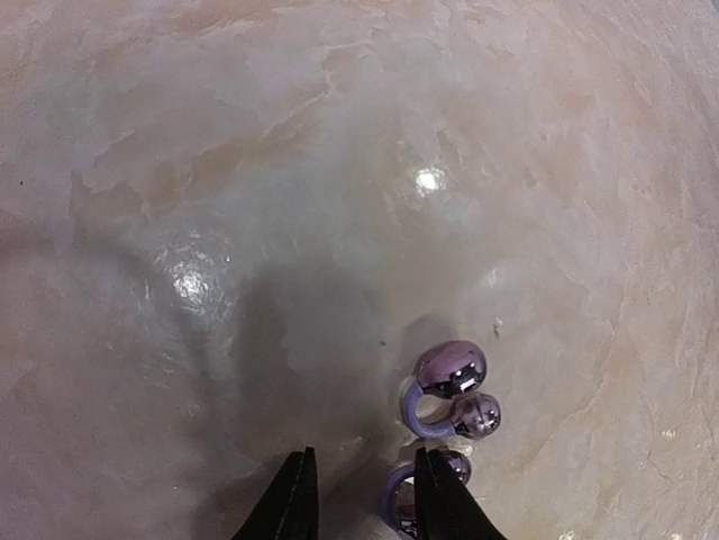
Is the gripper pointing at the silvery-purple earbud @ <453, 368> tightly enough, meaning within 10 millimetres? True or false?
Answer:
False
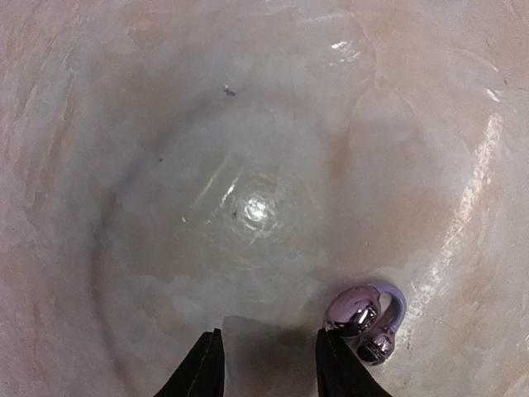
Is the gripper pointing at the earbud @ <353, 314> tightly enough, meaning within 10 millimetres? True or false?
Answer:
False
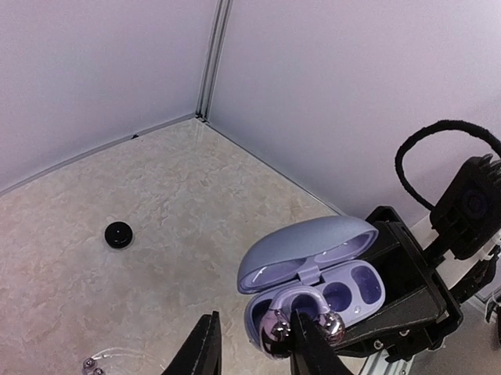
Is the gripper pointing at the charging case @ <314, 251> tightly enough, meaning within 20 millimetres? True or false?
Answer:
False
